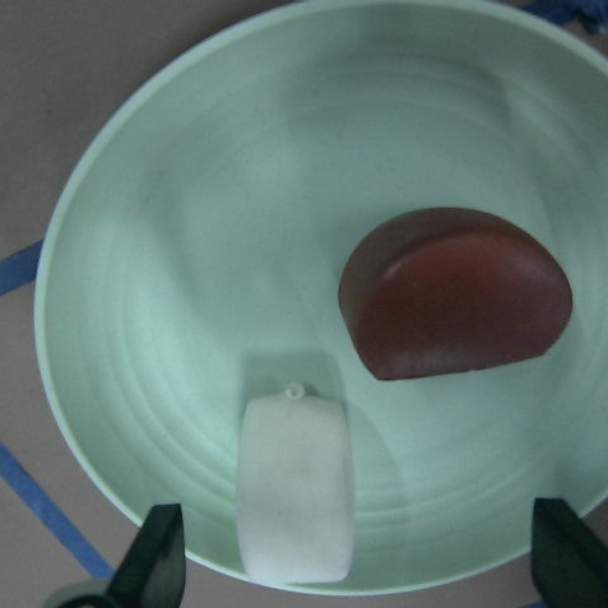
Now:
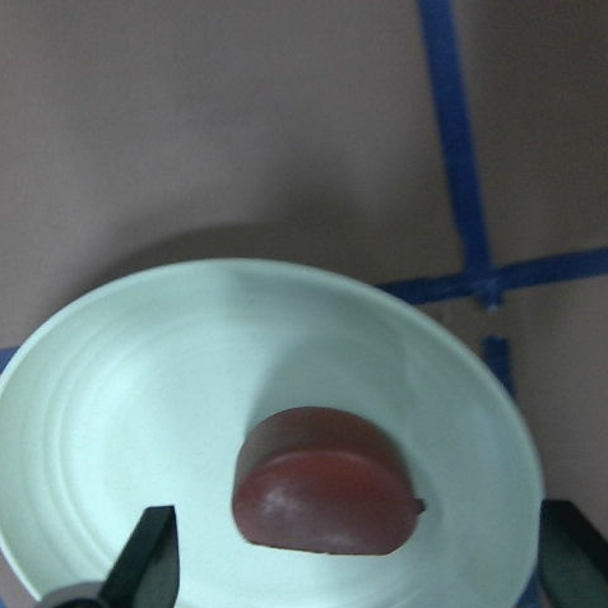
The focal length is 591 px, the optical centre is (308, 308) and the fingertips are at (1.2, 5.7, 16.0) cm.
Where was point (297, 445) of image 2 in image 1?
[409, 245]
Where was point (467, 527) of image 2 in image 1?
out of view
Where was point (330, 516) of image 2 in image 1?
[471, 320]
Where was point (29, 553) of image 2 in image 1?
[125, 479]
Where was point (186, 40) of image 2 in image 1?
out of view
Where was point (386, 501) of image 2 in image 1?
[529, 283]
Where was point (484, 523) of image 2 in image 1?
out of view
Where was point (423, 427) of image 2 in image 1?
[545, 207]
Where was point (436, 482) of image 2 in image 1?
[576, 270]
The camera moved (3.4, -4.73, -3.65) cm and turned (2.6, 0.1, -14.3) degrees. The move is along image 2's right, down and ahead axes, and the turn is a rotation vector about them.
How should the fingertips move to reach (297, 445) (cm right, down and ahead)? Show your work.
Match in image 1: (409, 245)
Lens distortion: small
Without the rotation = (409, 245) rotated by (-2.6, -0.1, 14.3) degrees = (417, 298)
Shift in y = 298 - 445 = -147 px
Pixels from centre = 298 - 308 = -10 px
Depth = (focal length * move down - pixels from centre * move ahead) / shift = (591 * (-4.73) - (-10) * (-3.65)) / (-147) = (-2795.43 - 36.5) / (-147) = -2831.93 / (-147) = 19.3 cm
Right of the camera = (x - centre x) * depth / focal length = (297 - 308) * 19.3 / 591 = -0.4 cm
Down from the camera = (y - centre y) * depth / focal length = (445 - 308) * 19.3 / 591 = 4.5 cm
From the fingertips = (right, down, depth) - fingertips = (-0.4, 4.5, 19.3) - (1.2, 5.7, 16.0) = (-1.6, -1.2, 3.3) cm
Between the fingers? no
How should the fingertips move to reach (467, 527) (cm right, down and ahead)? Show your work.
Match in image 1: out of view, so can't triangulate
Depth ~ 22.3 cm
Right of the camera = (x - centre x) * depth / focal length = (467 - 308) * 22.3 / 591 = 6.0 cm
Down from the camera = (y - centre y) * depth / focal length = (527 - 308) * 22.3 / 591 = 8.3 cm
From the fingertips = (right, down, depth) - fingertips = (6.0, 8.3, 22.3) - (1.2, 5.7, 16.0) = (4.8, 2.6, 6.3) cm
Between the fingers? no
